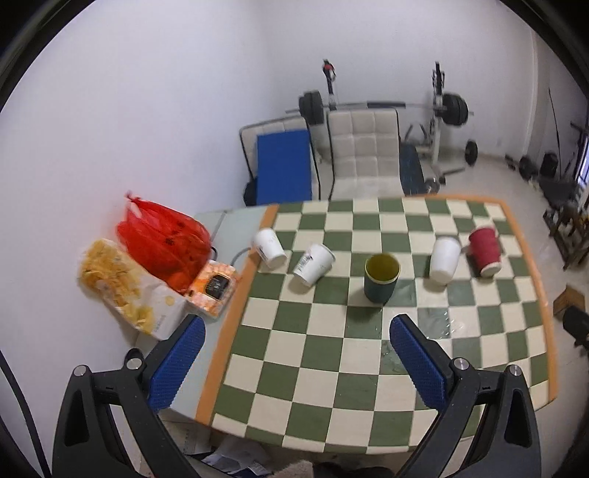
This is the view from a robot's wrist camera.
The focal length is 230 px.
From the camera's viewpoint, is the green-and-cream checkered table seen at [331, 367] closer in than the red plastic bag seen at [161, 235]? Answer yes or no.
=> yes
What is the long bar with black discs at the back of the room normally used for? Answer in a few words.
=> Lifting weights for exercise
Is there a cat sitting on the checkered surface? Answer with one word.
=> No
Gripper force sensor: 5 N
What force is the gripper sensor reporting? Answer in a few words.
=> 5 N
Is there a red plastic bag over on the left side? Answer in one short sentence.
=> Yes, a red plastic bag is on the left.
